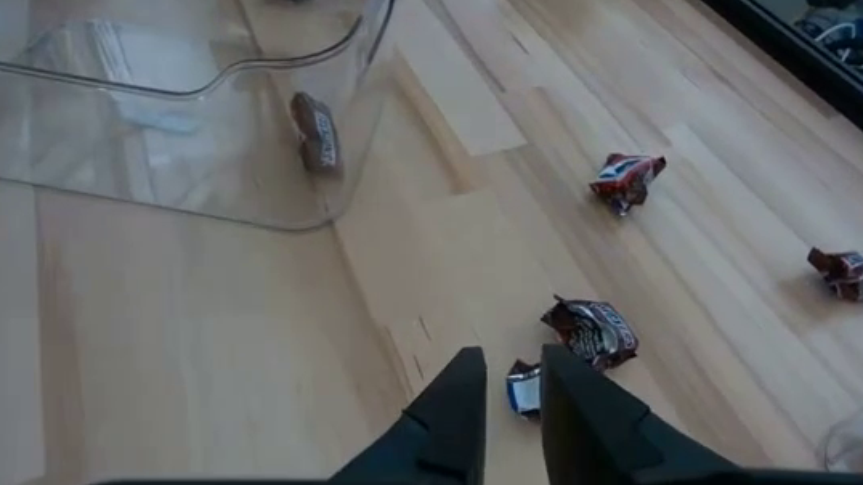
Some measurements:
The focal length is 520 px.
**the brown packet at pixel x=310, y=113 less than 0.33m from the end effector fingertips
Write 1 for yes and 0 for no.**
1

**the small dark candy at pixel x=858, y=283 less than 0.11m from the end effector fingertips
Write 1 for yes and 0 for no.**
0

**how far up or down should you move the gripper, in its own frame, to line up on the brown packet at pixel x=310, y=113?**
0.039m up

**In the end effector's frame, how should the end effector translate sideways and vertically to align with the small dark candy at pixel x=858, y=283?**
0.200m right and 0.041m down

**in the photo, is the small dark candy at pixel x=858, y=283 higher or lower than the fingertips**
higher

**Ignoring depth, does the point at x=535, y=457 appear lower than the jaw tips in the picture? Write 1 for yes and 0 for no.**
1

